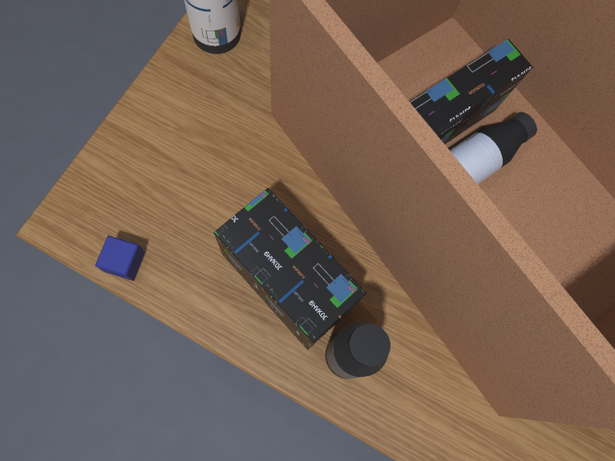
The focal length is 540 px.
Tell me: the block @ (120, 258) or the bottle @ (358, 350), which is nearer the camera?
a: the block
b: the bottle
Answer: b: the bottle
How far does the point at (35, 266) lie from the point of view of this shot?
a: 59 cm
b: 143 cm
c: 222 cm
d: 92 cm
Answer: b: 143 cm
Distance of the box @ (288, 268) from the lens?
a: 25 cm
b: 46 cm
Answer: b: 46 cm
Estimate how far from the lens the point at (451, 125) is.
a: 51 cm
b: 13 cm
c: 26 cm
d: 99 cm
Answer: a: 51 cm
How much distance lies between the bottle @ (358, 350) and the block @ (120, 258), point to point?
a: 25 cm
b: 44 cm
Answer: a: 25 cm
